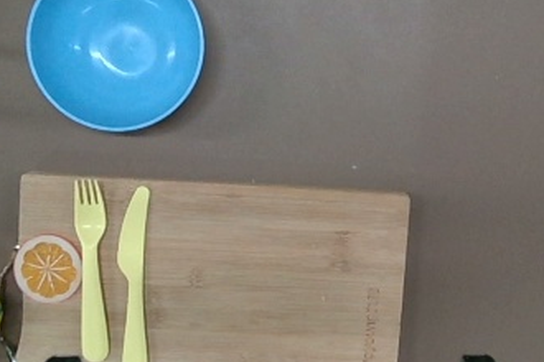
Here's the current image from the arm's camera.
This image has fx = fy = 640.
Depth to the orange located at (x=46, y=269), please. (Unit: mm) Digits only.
533

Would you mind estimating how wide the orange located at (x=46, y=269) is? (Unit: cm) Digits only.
5.7

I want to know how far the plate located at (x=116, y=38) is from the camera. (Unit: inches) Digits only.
20.7

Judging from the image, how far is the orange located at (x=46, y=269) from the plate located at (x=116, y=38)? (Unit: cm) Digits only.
20.2

